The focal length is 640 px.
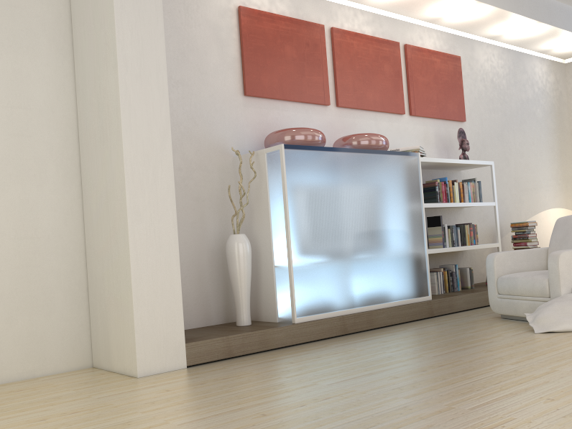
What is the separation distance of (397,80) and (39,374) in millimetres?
4593

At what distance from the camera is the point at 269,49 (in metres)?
5.81

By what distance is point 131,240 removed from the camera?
4083 millimetres

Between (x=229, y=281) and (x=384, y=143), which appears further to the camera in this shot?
(x=384, y=143)

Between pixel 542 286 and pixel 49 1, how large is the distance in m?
4.26

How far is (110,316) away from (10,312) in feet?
2.12

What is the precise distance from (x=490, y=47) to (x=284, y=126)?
12.2ft

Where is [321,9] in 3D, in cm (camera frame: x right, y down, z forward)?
(35, -202, 631)

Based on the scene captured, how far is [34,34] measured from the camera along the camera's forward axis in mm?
4552

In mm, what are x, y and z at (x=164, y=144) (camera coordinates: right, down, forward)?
(-813, -470, 4294)

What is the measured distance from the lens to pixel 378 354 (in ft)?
13.7

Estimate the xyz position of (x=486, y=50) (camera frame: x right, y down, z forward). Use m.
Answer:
(2.56, -2.09, 8.09)

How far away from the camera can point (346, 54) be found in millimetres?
6428

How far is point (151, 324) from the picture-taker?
4.12m

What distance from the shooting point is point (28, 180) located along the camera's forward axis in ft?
14.5

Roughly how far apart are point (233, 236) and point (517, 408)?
2.83 metres

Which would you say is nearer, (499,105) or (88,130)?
(88,130)

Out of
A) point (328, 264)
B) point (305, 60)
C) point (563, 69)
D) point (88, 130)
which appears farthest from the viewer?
point (563, 69)

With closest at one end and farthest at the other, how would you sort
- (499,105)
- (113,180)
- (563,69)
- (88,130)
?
(113,180), (88,130), (499,105), (563,69)

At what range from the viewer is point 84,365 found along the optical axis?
4.56m

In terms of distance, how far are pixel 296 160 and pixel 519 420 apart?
297 cm

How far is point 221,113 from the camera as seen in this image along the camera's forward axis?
17.9 ft
